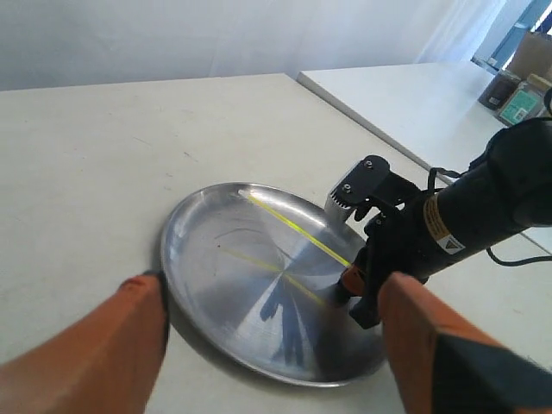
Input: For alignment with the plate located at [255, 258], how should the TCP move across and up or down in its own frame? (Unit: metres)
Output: Move the gripper 0.023 metres left and 0.166 metres down.
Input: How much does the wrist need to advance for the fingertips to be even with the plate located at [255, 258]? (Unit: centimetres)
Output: 31.2 centimetres ahead.
